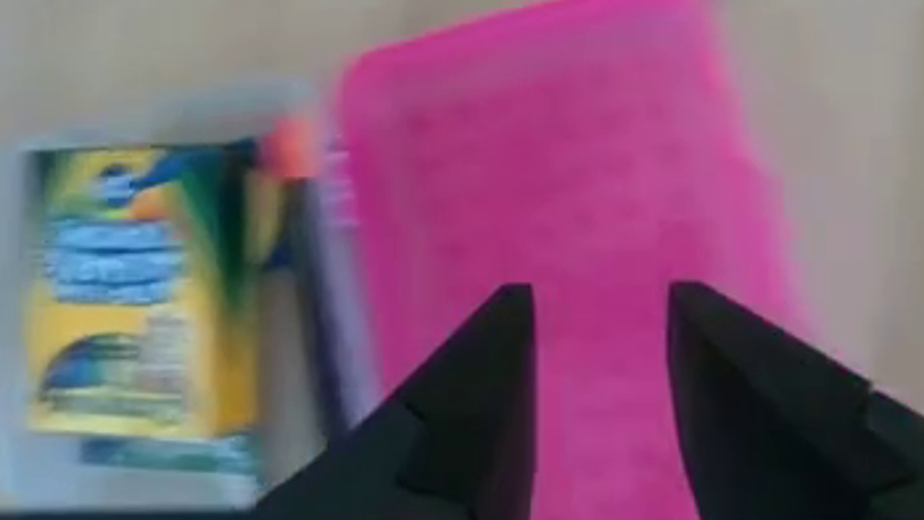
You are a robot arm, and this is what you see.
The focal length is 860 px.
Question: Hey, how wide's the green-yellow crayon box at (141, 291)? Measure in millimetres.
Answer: 73

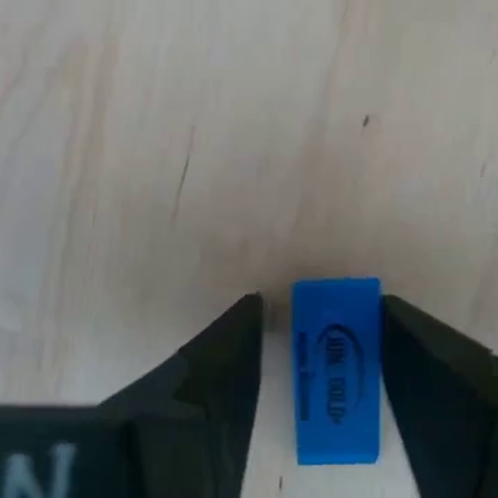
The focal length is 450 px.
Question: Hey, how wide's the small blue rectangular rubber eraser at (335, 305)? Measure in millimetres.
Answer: 17

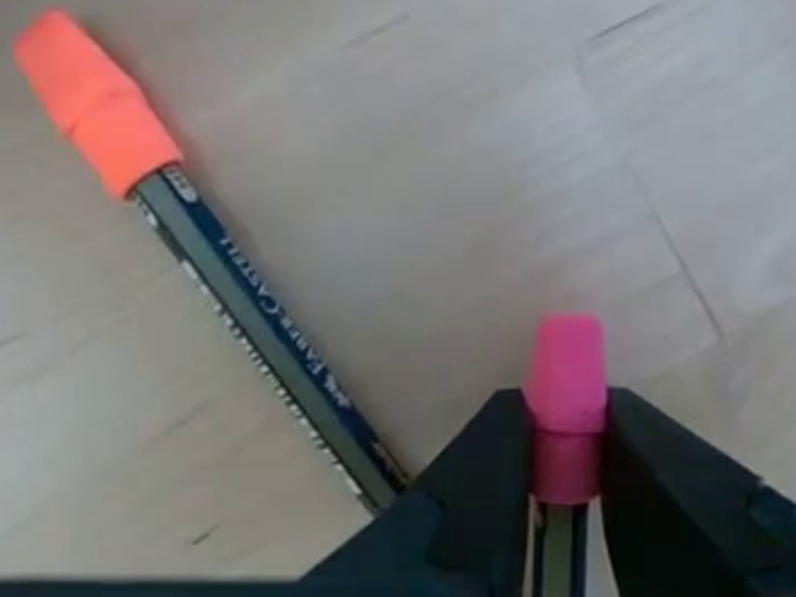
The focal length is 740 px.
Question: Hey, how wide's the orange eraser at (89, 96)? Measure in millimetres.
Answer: 11

